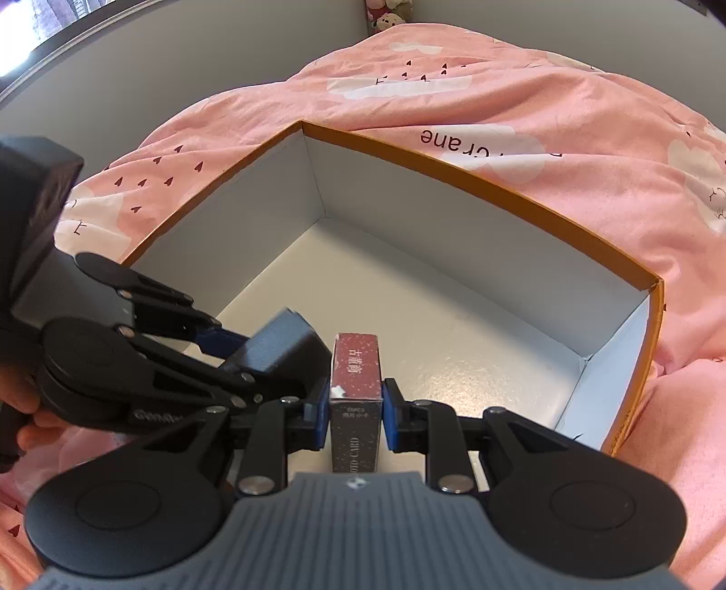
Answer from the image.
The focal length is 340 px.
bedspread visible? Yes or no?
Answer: Yes
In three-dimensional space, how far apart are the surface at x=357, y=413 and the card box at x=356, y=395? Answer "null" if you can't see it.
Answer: 0.7 cm
